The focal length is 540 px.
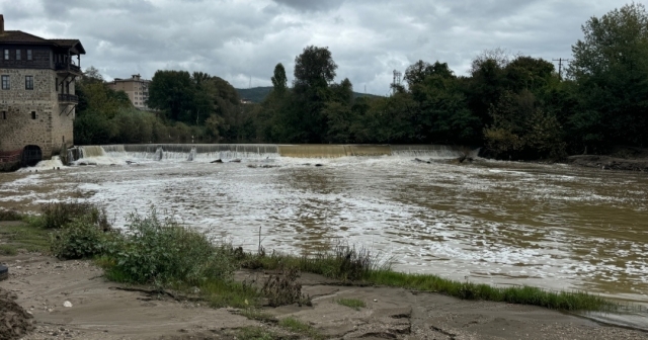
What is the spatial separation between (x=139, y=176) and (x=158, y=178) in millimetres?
1522

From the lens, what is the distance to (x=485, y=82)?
153ft

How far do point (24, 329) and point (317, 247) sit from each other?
23.7 ft

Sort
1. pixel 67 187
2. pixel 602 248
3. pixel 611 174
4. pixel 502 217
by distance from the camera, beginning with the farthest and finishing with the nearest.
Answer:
pixel 611 174 > pixel 67 187 > pixel 502 217 > pixel 602 248

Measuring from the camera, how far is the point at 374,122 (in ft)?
164

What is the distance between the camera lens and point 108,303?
6.18m

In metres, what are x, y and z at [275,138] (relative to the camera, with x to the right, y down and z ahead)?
(-5.65, -3.75, 63.22)

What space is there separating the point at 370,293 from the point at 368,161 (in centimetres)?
3070

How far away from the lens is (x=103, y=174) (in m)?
28.8

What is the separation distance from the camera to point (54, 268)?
306 inches

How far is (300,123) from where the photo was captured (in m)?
59.0

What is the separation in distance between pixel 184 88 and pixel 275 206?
205 feet

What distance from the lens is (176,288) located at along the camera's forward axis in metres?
6.80

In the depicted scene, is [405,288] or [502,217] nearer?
[405,288]

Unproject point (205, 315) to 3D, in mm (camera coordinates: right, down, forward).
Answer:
(-1306, 1595, 5906)

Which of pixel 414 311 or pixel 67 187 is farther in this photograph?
pixel 67 187

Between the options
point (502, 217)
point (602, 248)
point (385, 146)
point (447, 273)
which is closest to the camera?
point (447, 273)

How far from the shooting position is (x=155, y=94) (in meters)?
76.2

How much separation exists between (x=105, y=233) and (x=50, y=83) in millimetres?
29849

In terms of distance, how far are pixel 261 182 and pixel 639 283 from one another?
18595 mm

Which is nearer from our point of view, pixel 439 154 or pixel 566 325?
pixel 566 325

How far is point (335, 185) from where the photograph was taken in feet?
80.3

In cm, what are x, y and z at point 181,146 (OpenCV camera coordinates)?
(-1010, -169, 3822)
